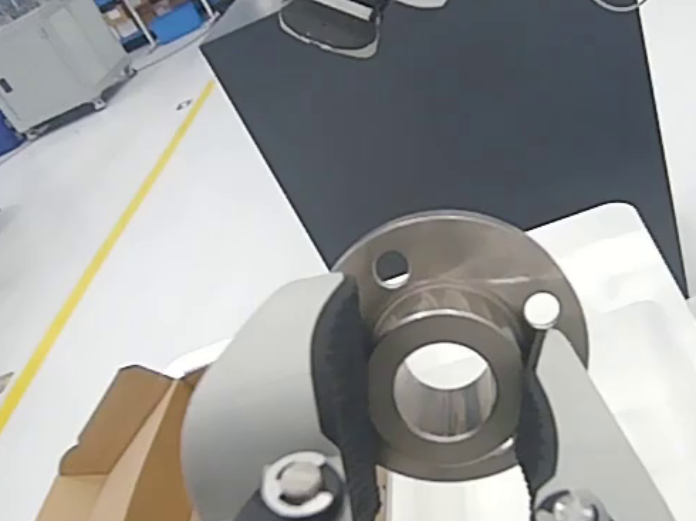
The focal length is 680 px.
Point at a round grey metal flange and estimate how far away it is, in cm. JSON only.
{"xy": [449, 280], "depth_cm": 13.5}
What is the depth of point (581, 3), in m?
1.124
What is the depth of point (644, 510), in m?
0.094
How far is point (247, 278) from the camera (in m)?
2.424
